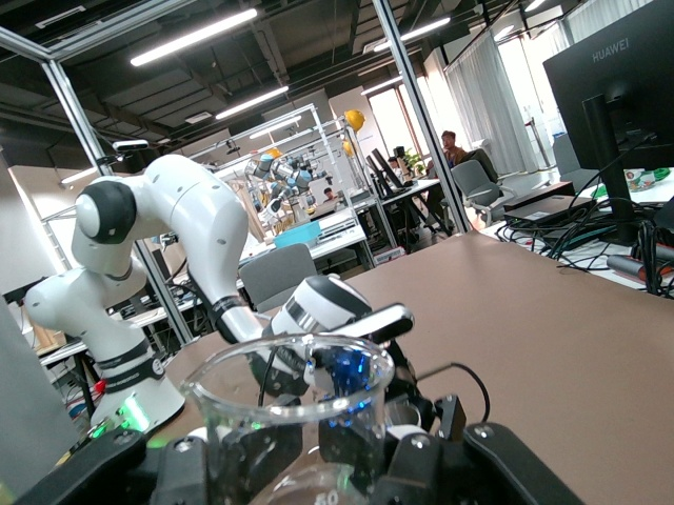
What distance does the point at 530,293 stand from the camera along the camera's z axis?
839 mm

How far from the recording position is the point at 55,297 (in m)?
0.776

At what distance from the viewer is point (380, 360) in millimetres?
124

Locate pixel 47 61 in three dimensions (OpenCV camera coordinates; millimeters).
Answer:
(-1010, -668, 1399)

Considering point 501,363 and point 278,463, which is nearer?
point 278,463

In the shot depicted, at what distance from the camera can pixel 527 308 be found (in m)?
0.779

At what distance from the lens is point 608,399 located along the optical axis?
18.98 inches

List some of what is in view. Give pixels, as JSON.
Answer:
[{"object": "beaker", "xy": [291, 416]}]

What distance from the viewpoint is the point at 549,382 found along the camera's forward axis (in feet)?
1.817

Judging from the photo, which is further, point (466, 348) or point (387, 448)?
point (466, 348)

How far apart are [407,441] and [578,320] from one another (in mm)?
674

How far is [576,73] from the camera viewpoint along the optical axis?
0.966 meters

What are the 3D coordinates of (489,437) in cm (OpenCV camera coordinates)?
(3.7, 4.6, 10.1)

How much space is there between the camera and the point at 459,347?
2.426 ft

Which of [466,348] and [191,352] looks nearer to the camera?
[466,348]

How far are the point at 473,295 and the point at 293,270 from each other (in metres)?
1.606

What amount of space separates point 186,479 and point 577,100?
1.183 meters

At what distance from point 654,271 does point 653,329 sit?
0.483 feet
